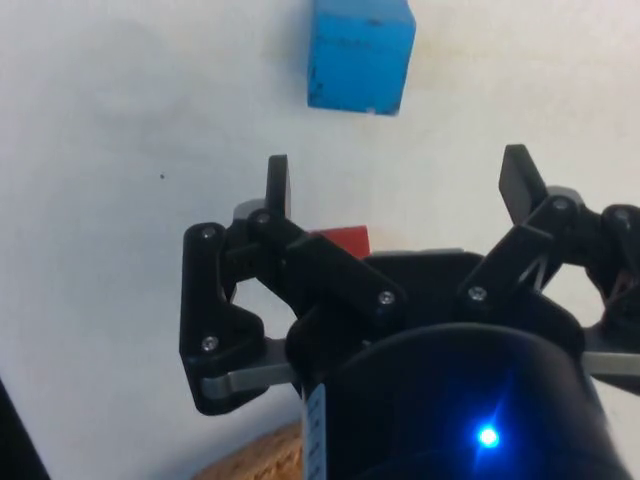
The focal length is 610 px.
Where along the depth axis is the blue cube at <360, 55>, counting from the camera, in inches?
12.1 in
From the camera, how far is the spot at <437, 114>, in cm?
38.1 cm
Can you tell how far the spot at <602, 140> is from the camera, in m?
0.392 m
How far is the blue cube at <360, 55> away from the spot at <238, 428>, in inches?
14.6 in
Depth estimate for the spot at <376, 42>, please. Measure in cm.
30.3 cm
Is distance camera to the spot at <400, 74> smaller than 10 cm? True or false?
false
